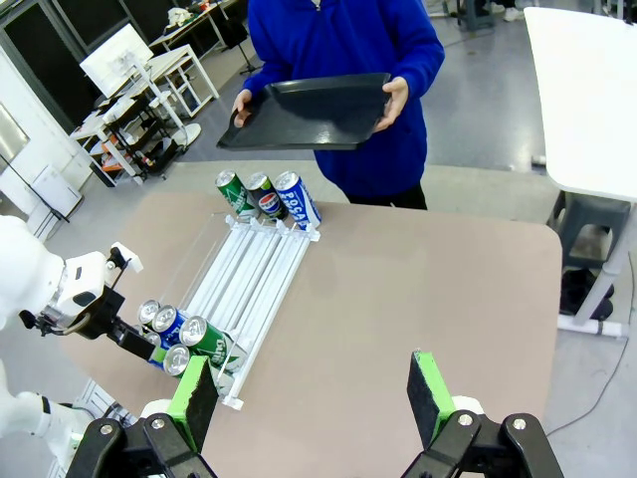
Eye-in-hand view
Question: How far are pixel column 388, row 248 and the black tray near column 310, row 111 from each other?
Answer: 1.0 ft

Question: How far back from the lens is the black tray near column 310, row 111?
Answer: 2.3 ft

Question: Depth estimate for pixel column 12, row 327, please.
Answer: 8.4 ft

Question: Say which is more distant from the camera: pixel column 91, row 50 or pixel column 121, row 263.
Answer: pixel column 91, row 50

